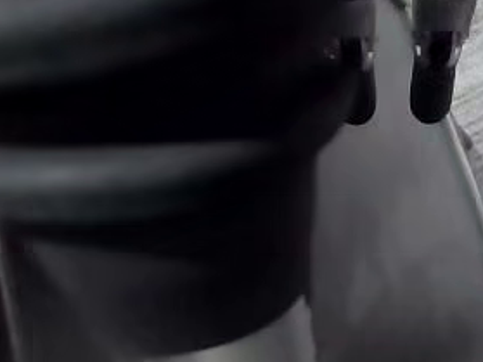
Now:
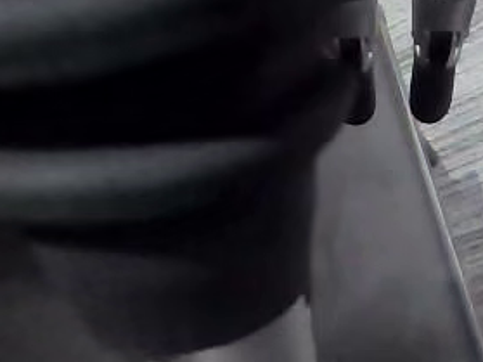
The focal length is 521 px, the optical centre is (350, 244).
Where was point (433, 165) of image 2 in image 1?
[468, 150]
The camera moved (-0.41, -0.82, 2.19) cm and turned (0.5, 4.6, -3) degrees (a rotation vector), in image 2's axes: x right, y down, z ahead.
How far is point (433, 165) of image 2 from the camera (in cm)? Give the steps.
Same point in image 1: (468, 150)
Lens distortion: small
With the camera's turn undone = (468, 150) rotated by (-0.5, -4.6, 3) degrees = (429, 161)
Shift in x = 429 - 433 = -4 px, too small to triangulate
Depth: about 66.2 cm
